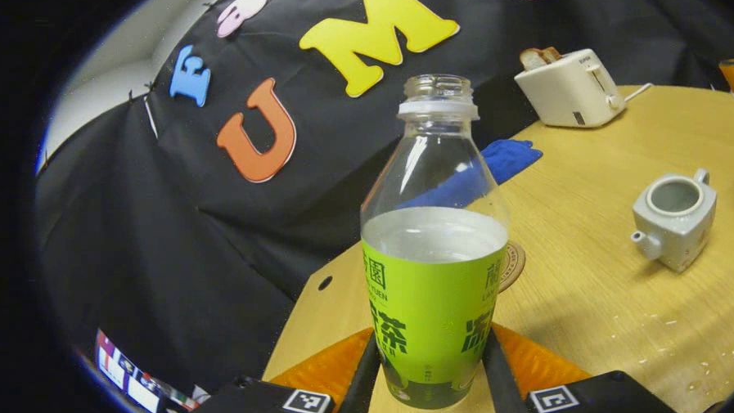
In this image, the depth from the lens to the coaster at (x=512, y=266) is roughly 0.229 meters.
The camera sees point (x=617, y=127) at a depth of 0.272 meters.
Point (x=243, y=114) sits 0.646 meters from the camera.
